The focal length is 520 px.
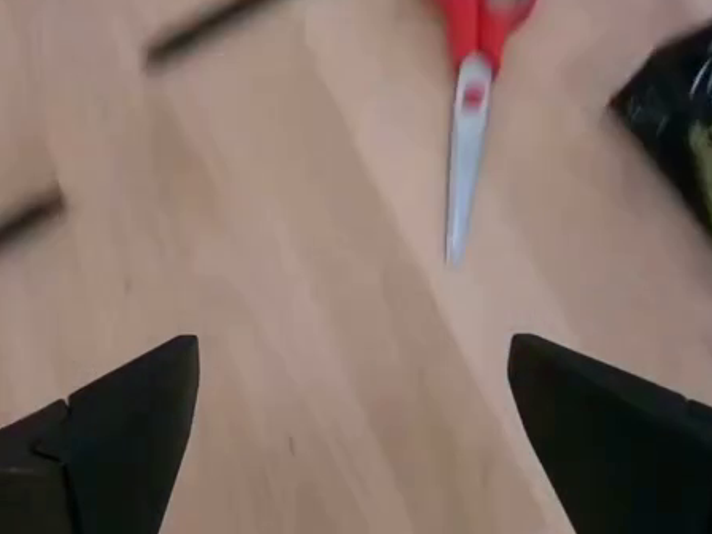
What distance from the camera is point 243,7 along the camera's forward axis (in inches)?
10.52

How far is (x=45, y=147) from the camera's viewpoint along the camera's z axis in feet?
0.777

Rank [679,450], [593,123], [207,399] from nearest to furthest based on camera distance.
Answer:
[679,450], [207,399], [593,123]

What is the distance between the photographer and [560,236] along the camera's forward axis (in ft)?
0.787

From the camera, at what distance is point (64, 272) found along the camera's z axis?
0.720 ft

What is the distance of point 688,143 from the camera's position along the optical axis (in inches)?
9.10

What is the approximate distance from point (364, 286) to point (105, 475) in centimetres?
16.8

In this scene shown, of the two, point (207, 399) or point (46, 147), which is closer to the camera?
point (207, 399)

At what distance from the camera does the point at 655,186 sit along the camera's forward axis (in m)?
0.249

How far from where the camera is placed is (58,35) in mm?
256

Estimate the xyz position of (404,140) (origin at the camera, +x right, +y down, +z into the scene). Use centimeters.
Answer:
(2.2, -6.0, 25.0)

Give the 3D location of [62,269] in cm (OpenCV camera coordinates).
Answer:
(-13.3, 0.1, 22.0)

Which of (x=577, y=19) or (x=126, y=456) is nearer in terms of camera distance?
(x=126, y=456)

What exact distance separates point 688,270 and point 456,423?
123mm

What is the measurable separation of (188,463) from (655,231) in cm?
22.6

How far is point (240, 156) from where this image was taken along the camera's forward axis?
0.794ft

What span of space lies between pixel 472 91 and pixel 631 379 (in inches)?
7.67

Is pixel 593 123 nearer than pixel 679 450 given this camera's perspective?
No

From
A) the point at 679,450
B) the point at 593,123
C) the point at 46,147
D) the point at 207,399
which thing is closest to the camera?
the point at 679,450

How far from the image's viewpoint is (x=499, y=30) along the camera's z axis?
261 mm

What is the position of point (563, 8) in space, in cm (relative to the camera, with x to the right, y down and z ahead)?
(10.6, -13.3, 27.7)

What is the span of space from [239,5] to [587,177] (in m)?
0.195
